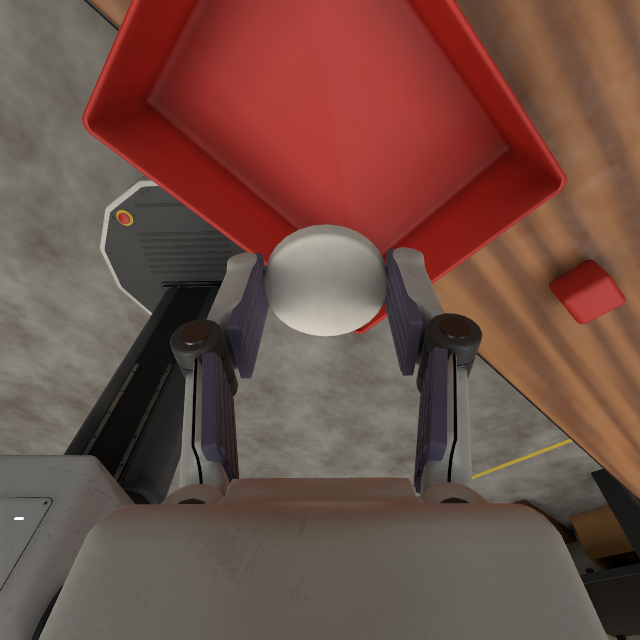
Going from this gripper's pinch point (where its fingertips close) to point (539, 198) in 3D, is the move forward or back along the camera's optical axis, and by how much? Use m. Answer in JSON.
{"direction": "forward", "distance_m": 0.172}

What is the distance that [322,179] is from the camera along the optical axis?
411mm

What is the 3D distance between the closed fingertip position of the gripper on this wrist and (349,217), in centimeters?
32.7

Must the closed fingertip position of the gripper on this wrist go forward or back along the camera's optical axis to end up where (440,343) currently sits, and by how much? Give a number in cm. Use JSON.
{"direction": "back", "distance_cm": 3.9}

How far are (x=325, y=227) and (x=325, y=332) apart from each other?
4.7 cm

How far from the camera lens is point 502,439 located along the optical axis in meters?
2.150

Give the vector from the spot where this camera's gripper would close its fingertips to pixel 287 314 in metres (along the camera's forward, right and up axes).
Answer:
(0.013, -0.016, -0.007)

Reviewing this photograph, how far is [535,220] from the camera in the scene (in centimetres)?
44.1

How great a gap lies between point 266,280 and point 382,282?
4.5cm

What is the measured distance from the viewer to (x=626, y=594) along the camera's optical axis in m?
2.393

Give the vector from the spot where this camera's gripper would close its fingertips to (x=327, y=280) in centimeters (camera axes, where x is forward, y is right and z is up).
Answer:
(0.0, 0.1, 0.6)

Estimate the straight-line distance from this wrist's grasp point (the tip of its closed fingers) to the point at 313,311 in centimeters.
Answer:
1.3

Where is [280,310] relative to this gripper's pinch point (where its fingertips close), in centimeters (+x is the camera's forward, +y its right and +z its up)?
(1.2, -1.8, -0.5)

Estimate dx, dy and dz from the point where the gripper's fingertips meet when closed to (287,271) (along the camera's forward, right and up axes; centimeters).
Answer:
(-0.1, -1.4, 0.9)

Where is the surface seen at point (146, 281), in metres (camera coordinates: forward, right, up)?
(1.180, -0.573, 0.127)

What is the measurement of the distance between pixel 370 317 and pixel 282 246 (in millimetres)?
47

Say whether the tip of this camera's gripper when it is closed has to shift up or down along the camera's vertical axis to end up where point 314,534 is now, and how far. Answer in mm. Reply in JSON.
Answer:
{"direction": "down", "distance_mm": 39}

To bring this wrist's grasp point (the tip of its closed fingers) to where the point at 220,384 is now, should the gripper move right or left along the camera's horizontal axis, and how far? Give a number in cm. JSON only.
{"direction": "left", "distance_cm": 2.8}

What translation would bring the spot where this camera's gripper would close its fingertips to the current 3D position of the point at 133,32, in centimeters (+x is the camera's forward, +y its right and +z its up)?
(11.3, -13.2, 19.1)

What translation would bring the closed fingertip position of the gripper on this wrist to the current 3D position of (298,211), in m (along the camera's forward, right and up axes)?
(0.300, -0.028, 0.123)
